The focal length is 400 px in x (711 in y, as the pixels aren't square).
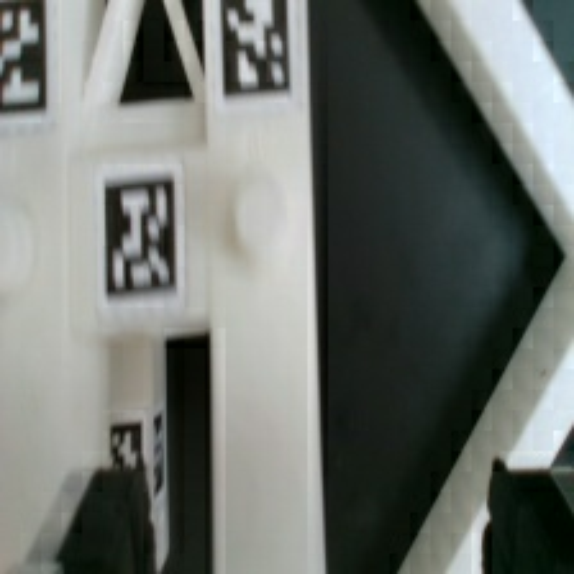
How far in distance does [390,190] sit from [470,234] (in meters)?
0.047

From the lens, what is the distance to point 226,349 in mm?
111

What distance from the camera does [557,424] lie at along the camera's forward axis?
0.210m

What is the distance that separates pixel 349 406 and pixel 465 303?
0.239 ft

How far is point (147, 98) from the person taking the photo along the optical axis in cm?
20.7

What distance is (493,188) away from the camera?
0.727ft

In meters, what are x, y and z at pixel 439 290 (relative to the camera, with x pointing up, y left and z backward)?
(-0.003, -0.084, -0.228)

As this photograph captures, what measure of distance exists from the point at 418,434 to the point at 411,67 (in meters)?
0.118

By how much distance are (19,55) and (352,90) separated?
14.7 cm

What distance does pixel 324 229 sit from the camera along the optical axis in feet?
0.723

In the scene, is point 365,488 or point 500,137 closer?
point 500,137

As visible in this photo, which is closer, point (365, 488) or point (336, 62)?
point (336, 62)

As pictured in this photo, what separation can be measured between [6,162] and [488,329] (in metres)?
0.229

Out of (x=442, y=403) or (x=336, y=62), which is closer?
(x=336, y=62)

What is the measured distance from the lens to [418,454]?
241 millimetres

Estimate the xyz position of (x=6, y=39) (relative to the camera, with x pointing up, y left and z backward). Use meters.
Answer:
(0.038, 0.079, -0.112)

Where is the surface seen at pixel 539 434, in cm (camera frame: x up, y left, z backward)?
(-4.4, -12.9, -21.1)

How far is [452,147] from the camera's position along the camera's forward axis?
218 millimetres

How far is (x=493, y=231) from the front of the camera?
0.225m

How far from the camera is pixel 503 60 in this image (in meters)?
0.183

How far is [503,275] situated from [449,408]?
52 millimetres
